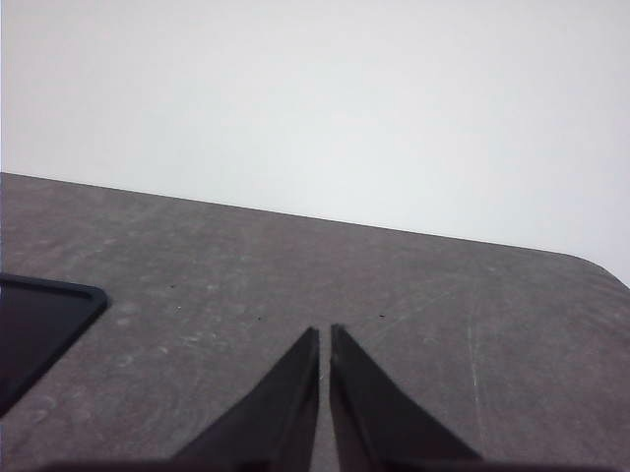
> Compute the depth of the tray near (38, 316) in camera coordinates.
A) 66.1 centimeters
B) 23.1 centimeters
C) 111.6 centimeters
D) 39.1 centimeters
D
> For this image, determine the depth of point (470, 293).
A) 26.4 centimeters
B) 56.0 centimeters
B
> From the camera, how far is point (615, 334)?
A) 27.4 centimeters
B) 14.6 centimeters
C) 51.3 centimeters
C
